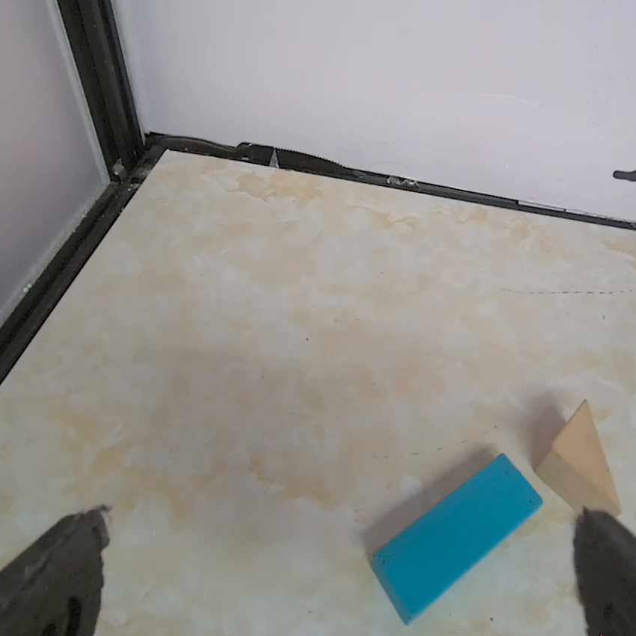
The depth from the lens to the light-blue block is 237 mm.
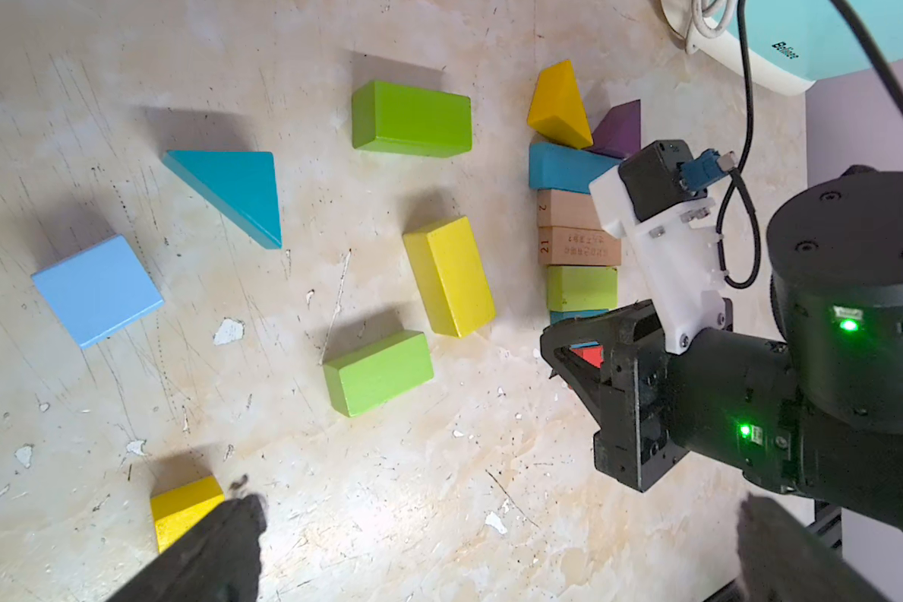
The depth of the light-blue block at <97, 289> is 186 mm.
